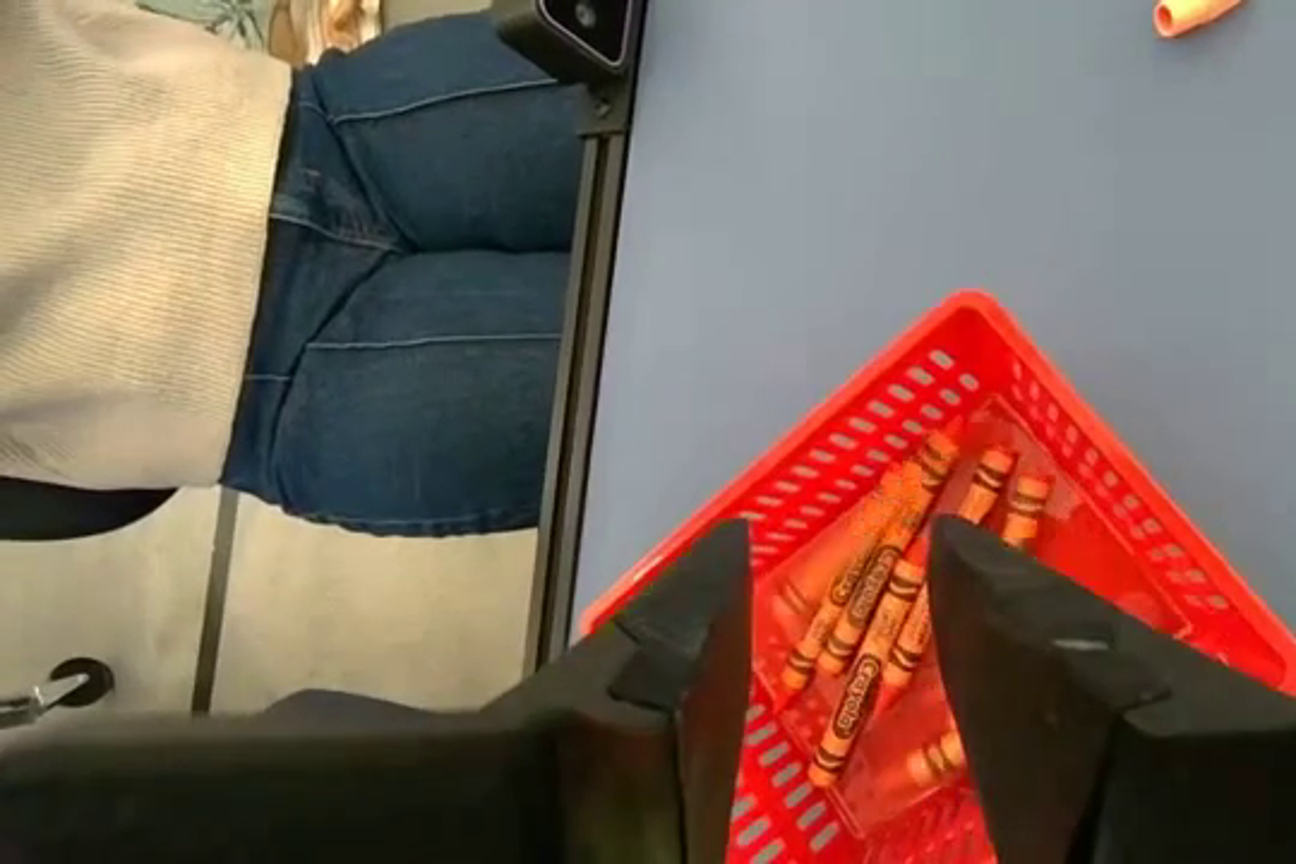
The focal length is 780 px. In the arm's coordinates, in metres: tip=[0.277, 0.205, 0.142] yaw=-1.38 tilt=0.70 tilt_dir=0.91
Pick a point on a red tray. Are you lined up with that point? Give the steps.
Red tray: pixel (1081, 553)
Where the gripper would land, going straight down: (1032, 550)
Gap right in the picture ≈ 0.013 m
Gap up in the picture ≈ -0.001 m
Picture right, in the arm's axes = (cos(yaw), sin(yaw)) = (cos(-1.38), sin(-1.38)) = (0.190, -0.982)
Picture up, in the arm's axes = (-sin(yaw), cos(yaw)) = (0.982, 0.190)
Move = gap right * picture right + gap up * picture up = 0.013 * (0.190, -0.982) + (-0.001) * (0.982, 0.190) = (0.001, -0.013) m
Goal = tip + move = (0.277, 0.205) + (0.001, -0.013) = (0.278, 0.192) m
Length of the move = sqrt(0.001^2 + (-0.013)^2) = 0.013 m
Lined up (within 0.02 m)? 0.013 < 0.02, so yes
